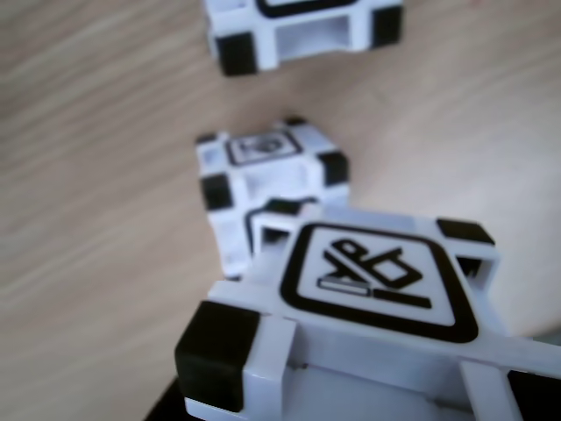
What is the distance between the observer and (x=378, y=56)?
0.108 meters

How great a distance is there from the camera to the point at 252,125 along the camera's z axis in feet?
0.406

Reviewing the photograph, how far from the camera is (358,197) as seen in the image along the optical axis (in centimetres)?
13.6

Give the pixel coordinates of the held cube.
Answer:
(376, 289)
